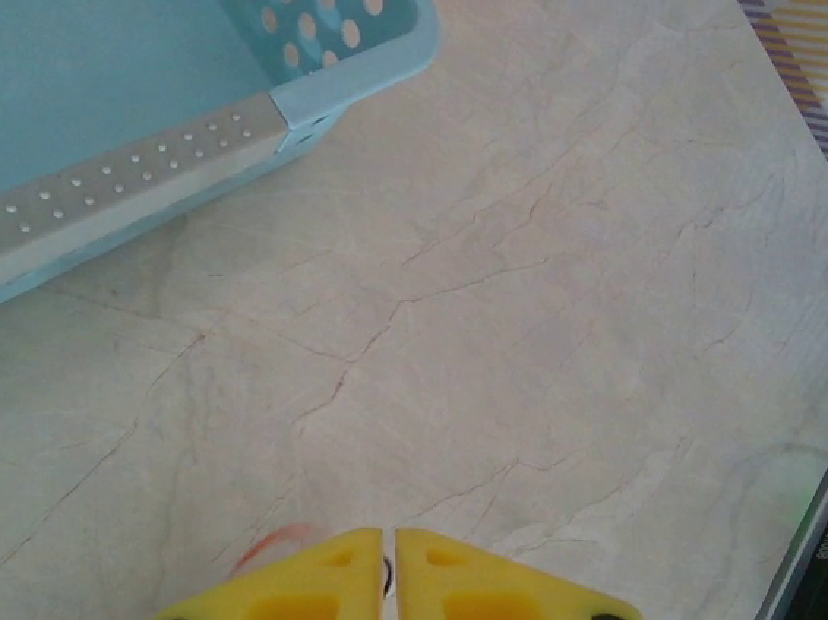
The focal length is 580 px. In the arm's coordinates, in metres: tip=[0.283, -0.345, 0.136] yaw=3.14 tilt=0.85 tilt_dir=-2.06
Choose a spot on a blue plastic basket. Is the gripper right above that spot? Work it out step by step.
Blue plastic basket: pixel (92, 111)
Going straight down, the gripper lands at: (227, 531)
Error right in the picture ≈ -0.056 m
Error up in the picture ≈ 0.138 m
Picture right, in the arm's axes = (cos(yaw), sin(yaw)) = (cos(3.14), sin(3.14)) = (-1.000, 0.002)
Picture up, in the arm's axes = (-sin(yaw), cos(yaw)) = (-0.002, -1.000)
Move = error right · picture right + error up · picture up = -0.056 · (-1.000, 0.002) + 0.138 · (-0.002, -1.000) = (0.056, -0.138) m
Goal = tip + move = (0.283, -0.345) + (0.056, -0.138) = (0.339, -0.483) m
Distance to move = √(0.056² + (-0.138)²) = 0.149 m
Lined up (within 0.02 m)? 0.149 ≥ 0.02, so no
